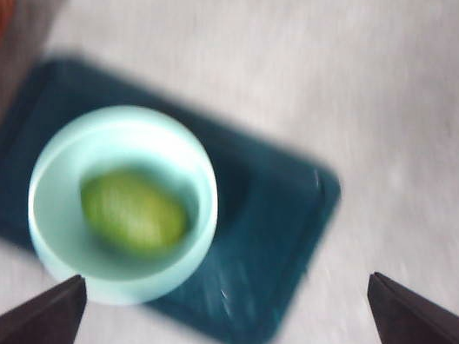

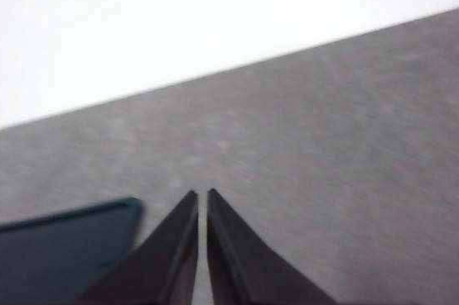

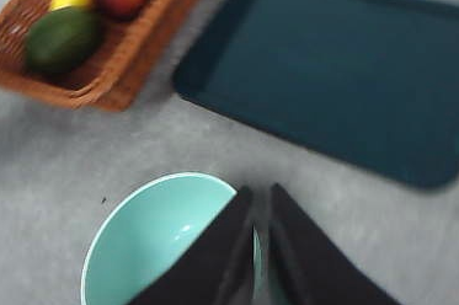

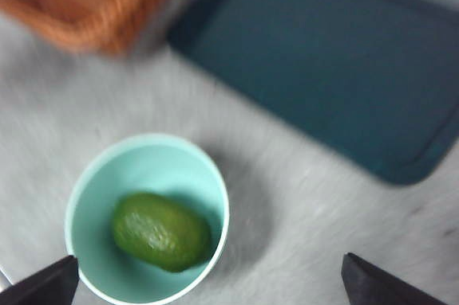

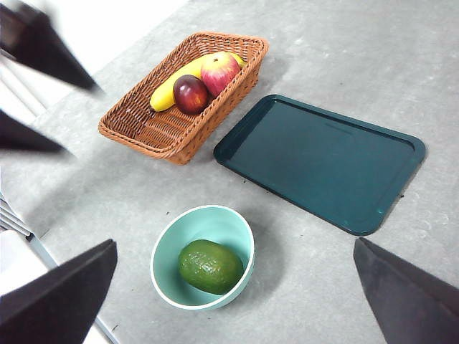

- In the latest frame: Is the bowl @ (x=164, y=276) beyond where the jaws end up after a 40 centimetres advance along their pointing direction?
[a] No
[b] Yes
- a
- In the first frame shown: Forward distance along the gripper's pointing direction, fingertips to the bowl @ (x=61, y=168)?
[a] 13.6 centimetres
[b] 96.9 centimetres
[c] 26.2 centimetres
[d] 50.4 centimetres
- a
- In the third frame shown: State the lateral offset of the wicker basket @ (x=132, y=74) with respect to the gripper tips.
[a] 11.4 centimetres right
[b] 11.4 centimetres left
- b
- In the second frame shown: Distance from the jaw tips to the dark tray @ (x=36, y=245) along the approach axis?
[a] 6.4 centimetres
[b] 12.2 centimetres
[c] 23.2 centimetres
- c
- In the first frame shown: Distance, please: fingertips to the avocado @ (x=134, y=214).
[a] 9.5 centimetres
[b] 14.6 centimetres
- b
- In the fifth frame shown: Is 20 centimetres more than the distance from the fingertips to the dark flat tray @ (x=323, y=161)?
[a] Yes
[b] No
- b
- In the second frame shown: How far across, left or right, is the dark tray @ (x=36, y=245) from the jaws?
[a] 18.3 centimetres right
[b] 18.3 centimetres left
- b
